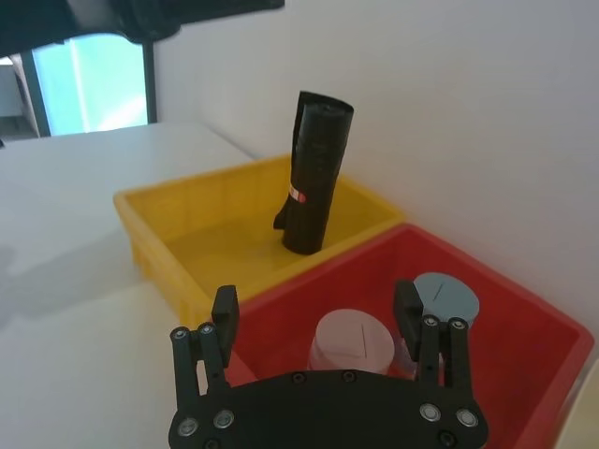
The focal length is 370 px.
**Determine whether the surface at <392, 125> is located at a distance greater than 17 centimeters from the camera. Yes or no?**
Yes.

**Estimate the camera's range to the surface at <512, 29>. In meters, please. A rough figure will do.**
About 0.29 meters.

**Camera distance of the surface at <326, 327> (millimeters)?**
About 229 millimeters.

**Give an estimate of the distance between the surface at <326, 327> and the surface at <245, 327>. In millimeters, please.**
About 60 millimeters.

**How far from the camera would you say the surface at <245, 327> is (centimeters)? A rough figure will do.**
About 25 centimeters.

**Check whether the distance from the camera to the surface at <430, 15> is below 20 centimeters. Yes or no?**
No.

